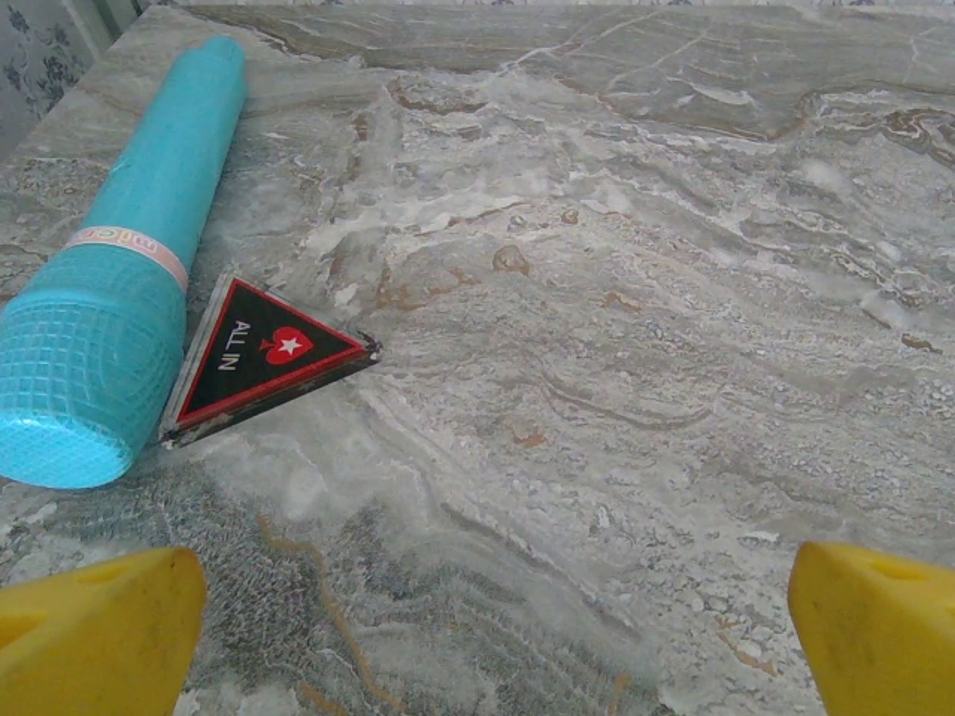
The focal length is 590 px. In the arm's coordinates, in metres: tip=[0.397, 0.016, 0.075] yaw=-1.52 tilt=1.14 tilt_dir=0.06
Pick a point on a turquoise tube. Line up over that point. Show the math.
Turquoise tube: pixel (94, 328)
Where the gripper would land: (495, 663)
Error right in the picture ~ -0.106 m
Error up in the picture ~ 0.070 m
Picture right, in the arm's axes = (cos(yaw), sin(yaw)) = (cos(-1.52), sin(-1.52)) = (0.051, -0.999)
Picture up, in the arm's axes = (-sin(yaw), cos(yaw)) = (0.999, 0.051)
Move = error right * picture right + error up * picture up = -0.106 * (0.051, -0.999) + 0.070 * (0.999, 0.051) = (0.065, 0.109) m
Target = tip + move = (0.397, 0.016) + (0.065, 0.109) = (0.462, 0.125) m
Distance to move = sqrt(0.065**2 + 0.109**2) = 0.127 m
Lined up to begin with (within 0.02 m)? 0.127 >= 0.02, so no
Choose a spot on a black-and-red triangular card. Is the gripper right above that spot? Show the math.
Black-and-red triangular card: pixel (260, 351)
Where the gripper would land: (495, 663)
Error right in the picture ~ -0.075 m
Error up in the picture ~ 0.087 m
Picture right, in the arm's axes = (cos(yaw), sin(yaw)) = (cos(-1.52), sin(-1.52)) = (0.051, -0.999)
Picture up, in the arm's axes = (-sin(yaw), cos(yaw)) = (0.999, 0.051)
Move = error right * picture right + error up * picture up = -0.075 * (0.051, -0.999) + 0.087 * (0.999, 0.051) = (0.083, 0.079) m
Target = tip + move = (0.397, 0.016) + (0.083, 0.079) = (0.480, 0.095) m
Distance to move = sqrt(0.083**2 + 0.079**2) = 0.115 m
Lined up (within 0.02 m)? 0.115 >= 0.02, so no
